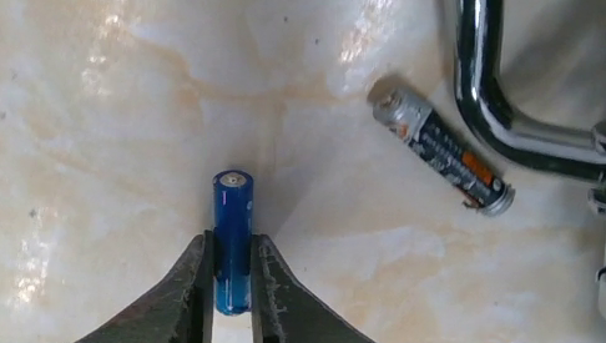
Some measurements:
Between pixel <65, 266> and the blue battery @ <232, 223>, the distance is 58 millimeters.
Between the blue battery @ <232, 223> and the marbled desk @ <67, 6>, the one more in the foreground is the marbled desk.
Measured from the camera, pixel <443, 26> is 124 millimeters away.
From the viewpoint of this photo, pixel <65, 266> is 154 millimeters away.
